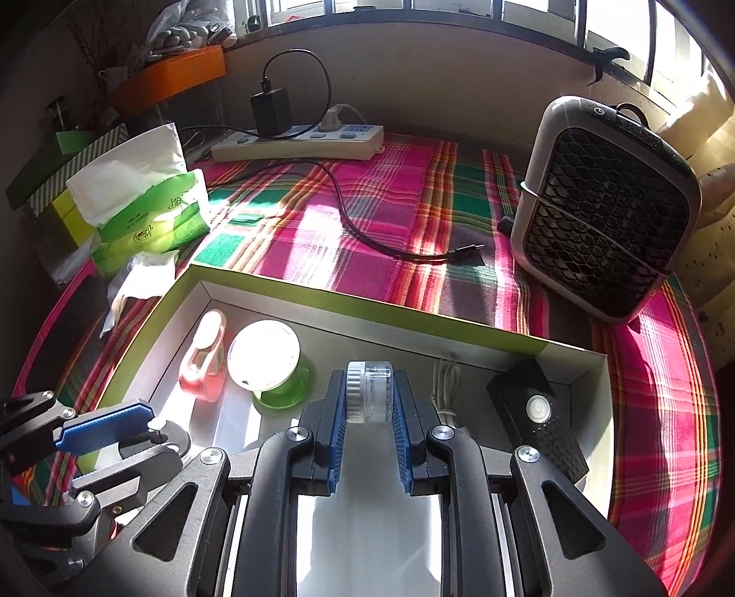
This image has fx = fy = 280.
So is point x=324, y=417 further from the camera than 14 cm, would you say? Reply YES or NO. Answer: NO
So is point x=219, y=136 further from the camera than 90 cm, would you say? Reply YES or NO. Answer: NO
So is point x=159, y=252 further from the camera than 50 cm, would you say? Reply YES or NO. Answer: NO
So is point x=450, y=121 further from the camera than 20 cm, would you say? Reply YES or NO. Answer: YES
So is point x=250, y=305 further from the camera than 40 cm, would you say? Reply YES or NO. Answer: NO
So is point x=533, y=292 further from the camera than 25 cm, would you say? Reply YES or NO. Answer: NO
